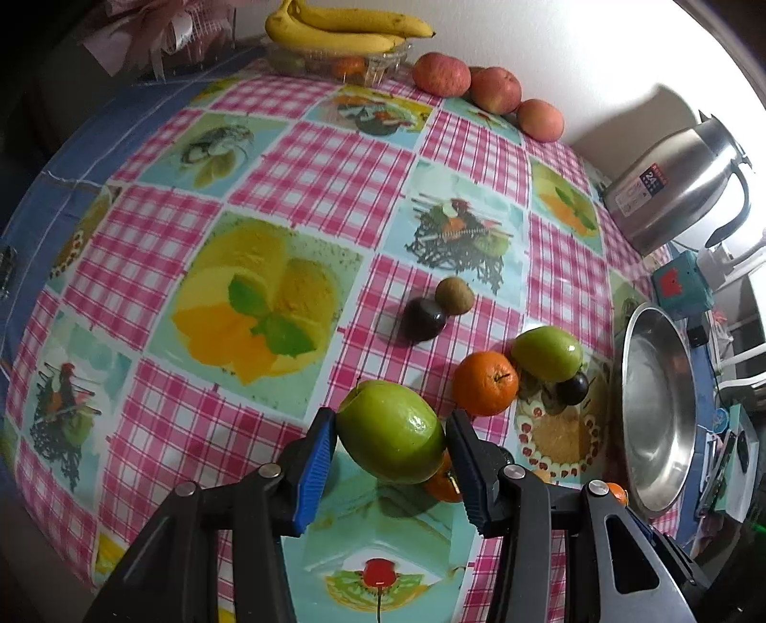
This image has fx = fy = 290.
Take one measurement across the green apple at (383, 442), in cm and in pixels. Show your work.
Actual size: about 3.6 cm
Opposite edges: (360, 467), (423, 399)
Size in the image = sqrt((423 - 360)^2 + (467 - 399)^2) = 93 px
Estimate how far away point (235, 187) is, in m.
0.185
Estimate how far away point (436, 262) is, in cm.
20.4
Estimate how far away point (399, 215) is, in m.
0.209
